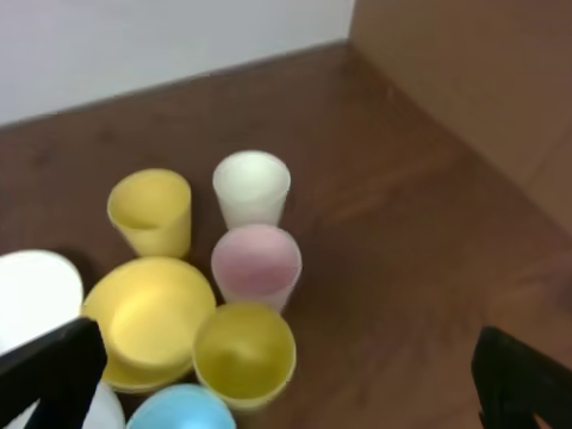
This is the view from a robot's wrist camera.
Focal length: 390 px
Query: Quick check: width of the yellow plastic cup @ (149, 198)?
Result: Around 75 mm.
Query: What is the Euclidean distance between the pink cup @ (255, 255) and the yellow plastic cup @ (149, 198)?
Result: Around 127 mm.
